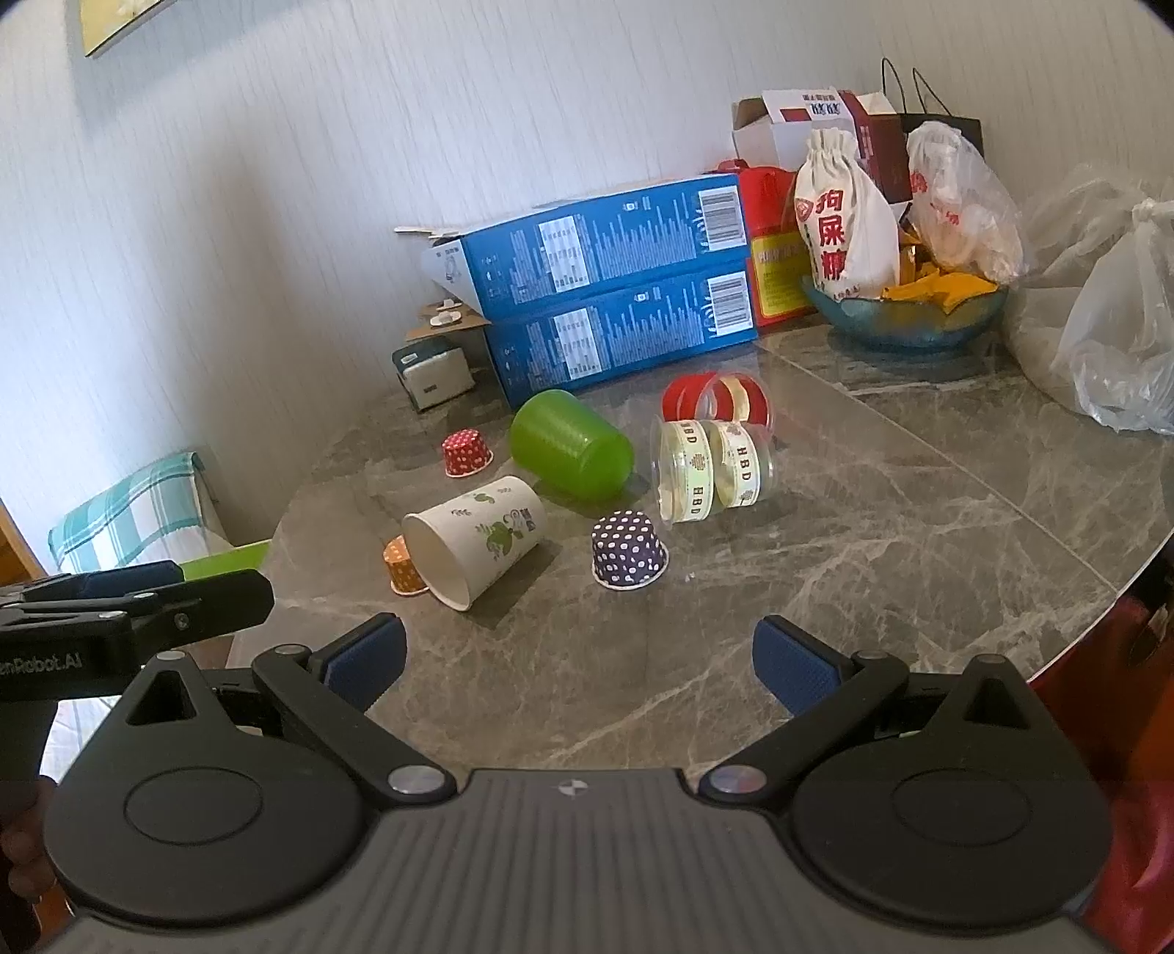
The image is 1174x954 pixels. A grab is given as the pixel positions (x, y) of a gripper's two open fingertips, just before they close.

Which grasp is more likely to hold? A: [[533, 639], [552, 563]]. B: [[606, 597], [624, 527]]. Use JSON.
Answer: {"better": "B", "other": "misses"}

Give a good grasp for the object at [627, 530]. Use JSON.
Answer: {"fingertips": [[581, 572], [678, 546]]}

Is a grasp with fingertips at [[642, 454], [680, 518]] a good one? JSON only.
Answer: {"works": false, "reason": "slips"}

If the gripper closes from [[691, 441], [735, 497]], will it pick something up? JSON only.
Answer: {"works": true}

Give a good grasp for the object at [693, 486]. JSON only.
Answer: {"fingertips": [[648, 481], [768, 454]]}

